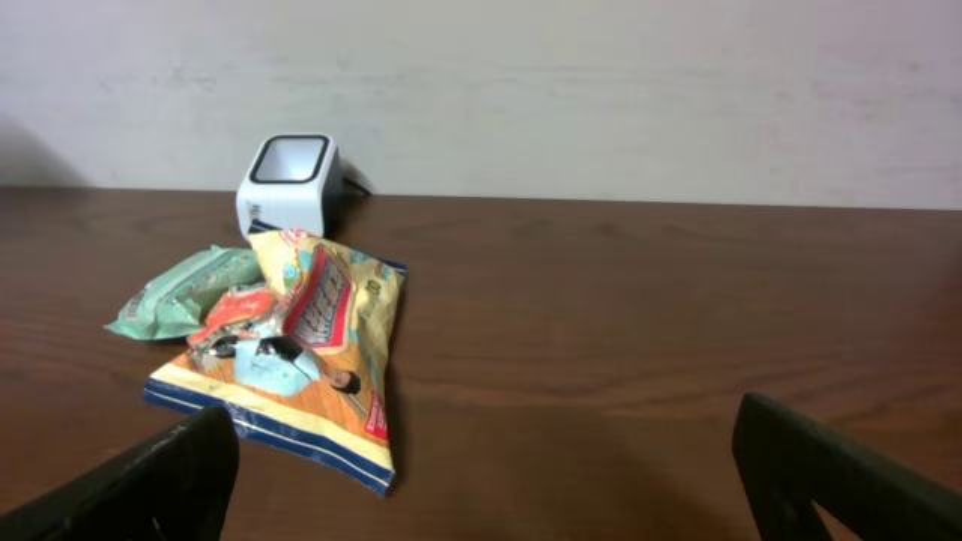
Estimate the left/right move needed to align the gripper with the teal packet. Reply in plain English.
The side-to-side move that centers the gripper on the teal packet is 22.5 centimeters left.
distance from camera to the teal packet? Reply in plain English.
The z-distance from the camera to the teal packet is 34.8 centimeters.
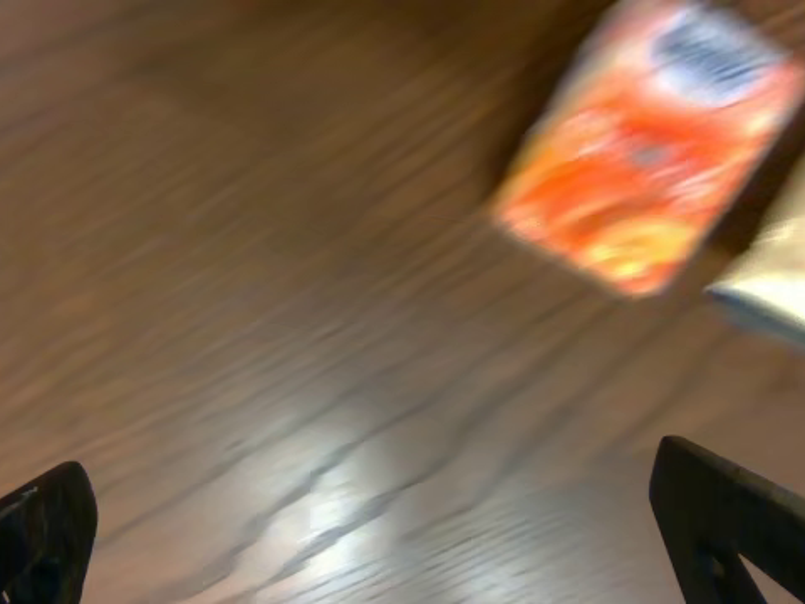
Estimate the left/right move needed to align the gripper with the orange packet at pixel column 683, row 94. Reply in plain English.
The side-to-side move that centers the gripper on the orange packet is 9.0 centimeters right.
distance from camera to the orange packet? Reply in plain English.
The z-distance from the camera to the orange packet is 15.0 centimeters.
